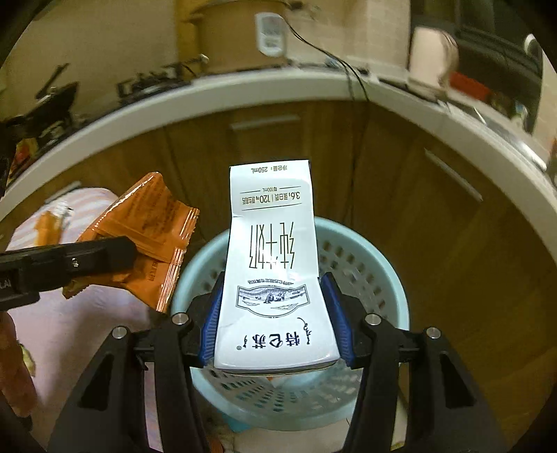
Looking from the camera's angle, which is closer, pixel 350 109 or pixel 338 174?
pixel 350 109

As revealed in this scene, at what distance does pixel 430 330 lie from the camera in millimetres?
61

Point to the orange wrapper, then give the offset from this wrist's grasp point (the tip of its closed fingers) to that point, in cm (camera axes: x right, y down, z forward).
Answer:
(149, 230), offset (-8.0, -3.4, -1.4)

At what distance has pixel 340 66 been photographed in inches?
21.47

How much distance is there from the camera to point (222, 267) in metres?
0.289

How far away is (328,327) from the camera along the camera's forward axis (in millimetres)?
84

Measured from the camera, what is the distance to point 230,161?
0.440m

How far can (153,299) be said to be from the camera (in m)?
0.108

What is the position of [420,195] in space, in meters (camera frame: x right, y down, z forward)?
(0.290, -0.064, 0.362)

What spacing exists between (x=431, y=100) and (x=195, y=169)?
0.488 meters

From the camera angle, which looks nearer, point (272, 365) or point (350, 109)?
point (272, 365)

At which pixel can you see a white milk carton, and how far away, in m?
(273, 265), 0.116 m

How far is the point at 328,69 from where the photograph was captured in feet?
1.478

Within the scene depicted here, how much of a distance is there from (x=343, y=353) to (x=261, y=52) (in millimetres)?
579

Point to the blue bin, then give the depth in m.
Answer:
[376, 268], 0.253 m

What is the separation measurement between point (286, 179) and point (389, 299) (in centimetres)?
20.0

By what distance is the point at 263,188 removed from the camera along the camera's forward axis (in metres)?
0.132

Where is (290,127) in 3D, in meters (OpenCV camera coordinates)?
(0.028, -0.212, 0.423)

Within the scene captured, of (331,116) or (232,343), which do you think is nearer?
(232,343)
